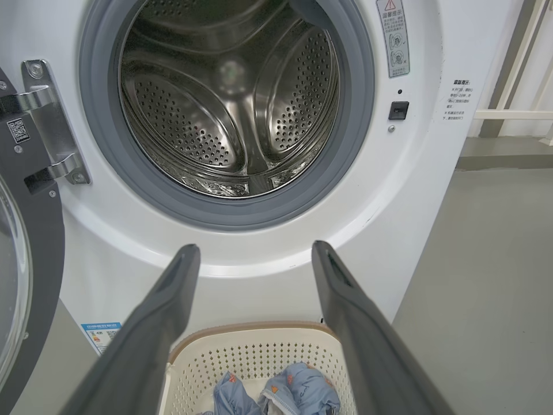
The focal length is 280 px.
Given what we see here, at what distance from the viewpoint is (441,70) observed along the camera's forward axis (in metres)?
0.312

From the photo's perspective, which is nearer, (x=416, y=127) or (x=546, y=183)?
(x=416, y=127)

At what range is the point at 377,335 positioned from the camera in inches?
2.83

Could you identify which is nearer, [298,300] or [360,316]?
[360,316]

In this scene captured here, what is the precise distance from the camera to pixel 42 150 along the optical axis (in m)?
0.267

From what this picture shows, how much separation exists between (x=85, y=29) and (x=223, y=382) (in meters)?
0.500

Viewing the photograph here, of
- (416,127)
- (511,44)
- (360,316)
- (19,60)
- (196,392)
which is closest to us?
(360,316)

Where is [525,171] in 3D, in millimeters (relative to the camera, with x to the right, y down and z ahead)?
(1085, -157, 1254)

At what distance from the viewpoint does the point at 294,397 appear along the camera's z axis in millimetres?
457

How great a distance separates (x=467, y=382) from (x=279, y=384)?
34.5 centimetres

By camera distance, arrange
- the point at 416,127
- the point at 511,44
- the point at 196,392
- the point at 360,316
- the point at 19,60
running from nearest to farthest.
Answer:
1. the point at 360,316
2. the point at 19,60
3. the point at 416,127
4. the point at 196,392
5. the point at 511,44

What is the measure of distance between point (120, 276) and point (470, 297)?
744 millimetres

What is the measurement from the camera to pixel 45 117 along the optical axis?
0.887 feet

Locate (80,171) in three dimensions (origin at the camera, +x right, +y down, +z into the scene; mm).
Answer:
(-229, -42, 318)

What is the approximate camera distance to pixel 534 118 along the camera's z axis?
4.226 ft

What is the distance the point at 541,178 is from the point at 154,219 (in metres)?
1.516

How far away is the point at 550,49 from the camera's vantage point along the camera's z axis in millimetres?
1130

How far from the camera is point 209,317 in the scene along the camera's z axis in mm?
480

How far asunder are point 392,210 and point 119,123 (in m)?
0.369

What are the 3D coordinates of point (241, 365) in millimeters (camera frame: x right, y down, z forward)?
(-62, 273, 491)

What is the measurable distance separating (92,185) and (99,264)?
119mm

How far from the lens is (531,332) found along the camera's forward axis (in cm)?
60.1
